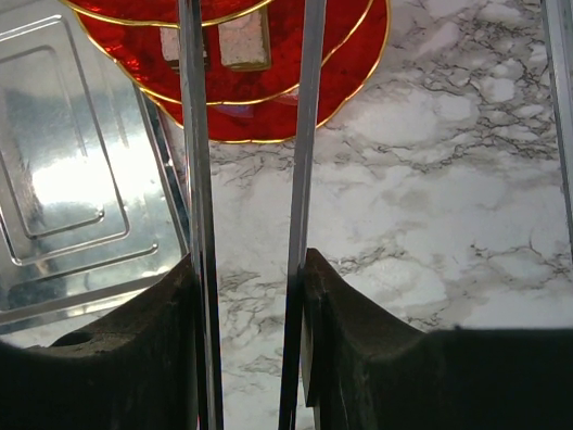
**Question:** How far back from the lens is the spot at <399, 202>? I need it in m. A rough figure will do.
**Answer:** The depth of the spot at <399, 202> is 0.41 m.

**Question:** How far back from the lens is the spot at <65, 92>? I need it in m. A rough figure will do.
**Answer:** The depth of the spot at <65, 92> is 0.40 m.

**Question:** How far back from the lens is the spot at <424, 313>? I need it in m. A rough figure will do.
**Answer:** The depth of the spot at <424, 313> is 0.42 m.

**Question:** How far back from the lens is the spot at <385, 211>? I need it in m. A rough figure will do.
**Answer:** The depth of the spot at <385, 211> is 0.41 m.

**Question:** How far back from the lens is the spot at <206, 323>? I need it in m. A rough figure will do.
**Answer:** The depth of the spot at <206, 323> is 0.13 m.

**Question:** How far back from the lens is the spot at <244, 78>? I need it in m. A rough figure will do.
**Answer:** The depth of the spot at <244, 78> is 0.26 m.

